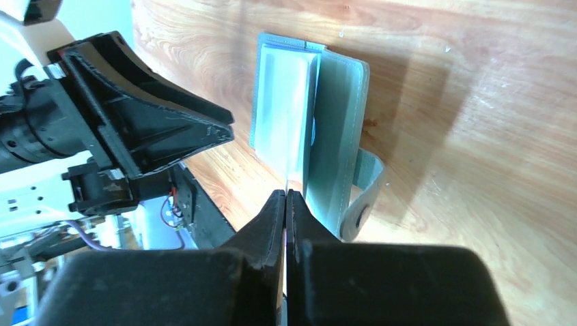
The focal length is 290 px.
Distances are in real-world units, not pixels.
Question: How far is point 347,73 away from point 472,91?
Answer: 6.7 cm.

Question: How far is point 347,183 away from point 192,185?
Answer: 32.8 cm.

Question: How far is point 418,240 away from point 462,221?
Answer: 2.9 cm.

